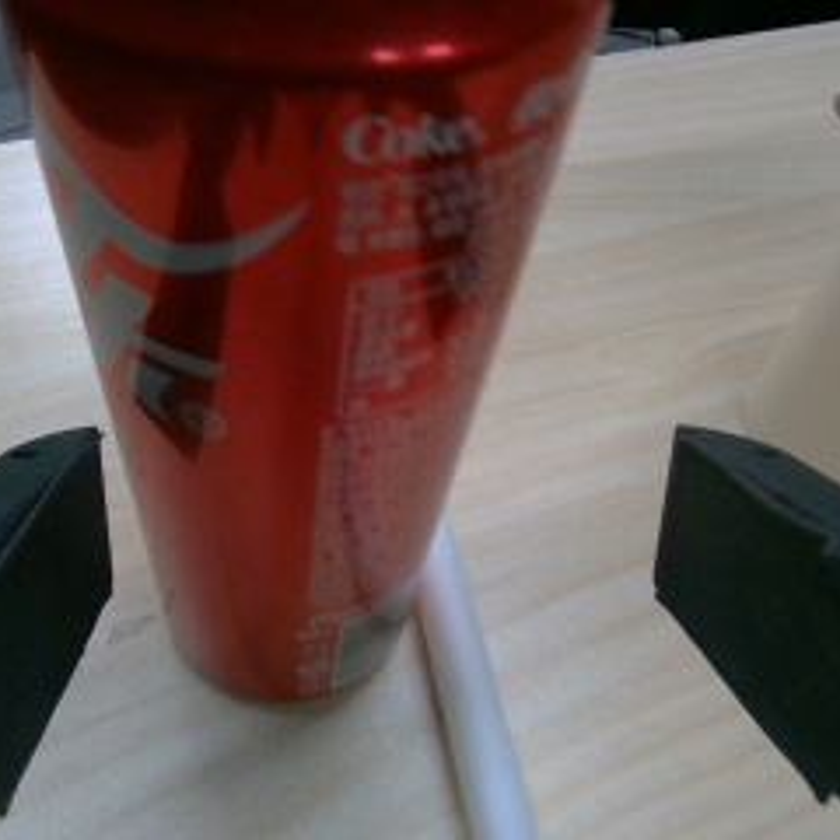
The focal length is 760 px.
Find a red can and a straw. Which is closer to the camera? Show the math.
Red can: pixel (299, 148), depth ~ 6.6 cm
Straw: pixel (484, 761), depth ~ 15.4 cm
Depths: 6.6 < 15.4
Closer to the camera: red can
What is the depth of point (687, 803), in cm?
15.5
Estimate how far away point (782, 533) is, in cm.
7.6
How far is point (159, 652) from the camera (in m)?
0.168
